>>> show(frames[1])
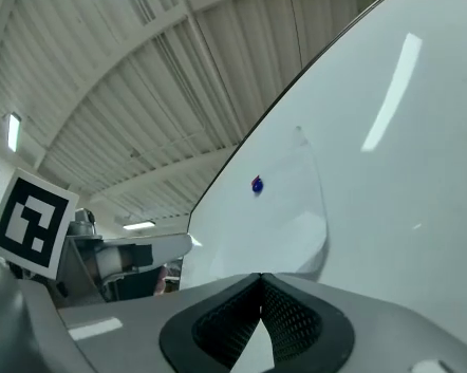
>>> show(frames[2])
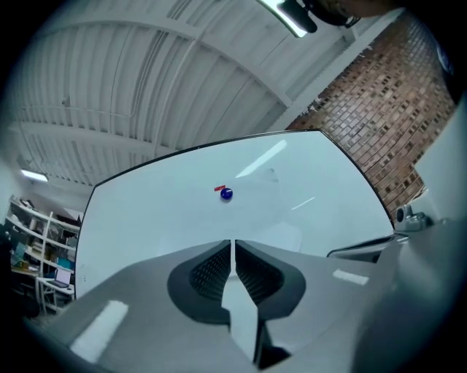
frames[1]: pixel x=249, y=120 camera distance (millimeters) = 1688
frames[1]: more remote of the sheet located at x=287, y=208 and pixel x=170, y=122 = pixel x=170, y=122
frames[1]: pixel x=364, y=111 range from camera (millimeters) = 137
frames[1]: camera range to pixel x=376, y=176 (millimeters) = 109
